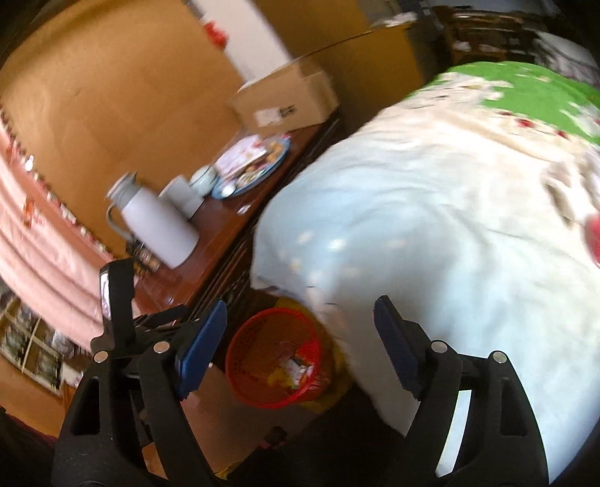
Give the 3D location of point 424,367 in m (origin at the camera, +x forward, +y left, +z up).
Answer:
(0.062, -0.042, -0.044)

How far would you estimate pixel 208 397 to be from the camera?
0.803m

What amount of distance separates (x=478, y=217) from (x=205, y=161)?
993 millimetres

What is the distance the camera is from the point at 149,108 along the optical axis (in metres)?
0.674

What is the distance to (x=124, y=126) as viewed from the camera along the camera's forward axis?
615 millimetres

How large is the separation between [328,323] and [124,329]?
19.2cm

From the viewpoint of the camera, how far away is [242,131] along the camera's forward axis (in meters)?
1.002

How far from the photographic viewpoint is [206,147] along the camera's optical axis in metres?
0.894

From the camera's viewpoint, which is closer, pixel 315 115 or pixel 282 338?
pixel 282 338

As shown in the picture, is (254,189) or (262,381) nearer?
(262,381)

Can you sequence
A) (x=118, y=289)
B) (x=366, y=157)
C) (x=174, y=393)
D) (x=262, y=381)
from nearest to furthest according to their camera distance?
(x=174, y=393)
(x=118, y=289)
(x=366, y=157)
(x=262, y=381)

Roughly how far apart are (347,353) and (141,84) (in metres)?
1.098

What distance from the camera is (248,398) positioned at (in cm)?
35.0

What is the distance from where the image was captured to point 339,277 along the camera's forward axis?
21.0cm

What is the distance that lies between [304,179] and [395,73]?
720 mm

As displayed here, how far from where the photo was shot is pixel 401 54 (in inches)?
22.98

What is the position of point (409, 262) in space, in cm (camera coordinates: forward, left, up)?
(18.0, -9.1, -2.0)
